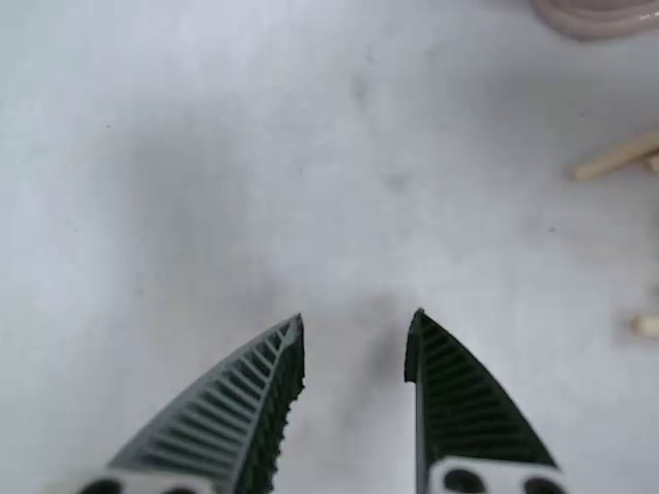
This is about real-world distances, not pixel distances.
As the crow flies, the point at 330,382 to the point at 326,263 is 4.4 cm.
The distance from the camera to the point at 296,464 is 17.5 cm.
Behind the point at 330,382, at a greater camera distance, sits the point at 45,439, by 3.8 cm.
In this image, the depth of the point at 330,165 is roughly 18.2 cm.
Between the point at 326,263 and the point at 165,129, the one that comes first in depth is the point at 326,263.
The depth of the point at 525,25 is 16.4 cm.
